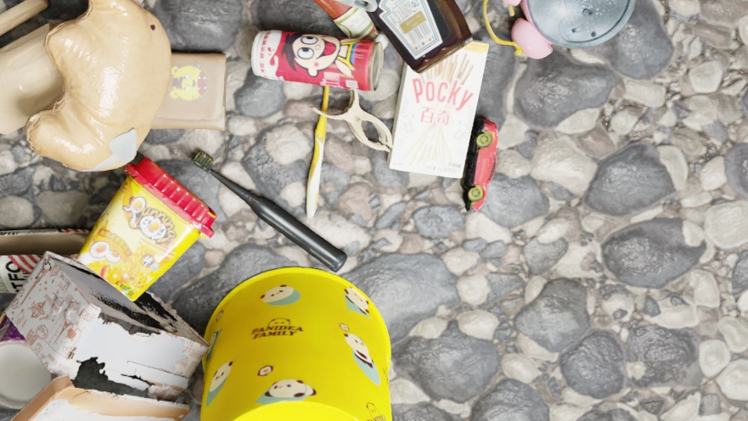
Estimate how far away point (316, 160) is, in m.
0.871
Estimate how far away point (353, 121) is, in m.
0.845
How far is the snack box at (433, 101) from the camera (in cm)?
87.1
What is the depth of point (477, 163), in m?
0.860
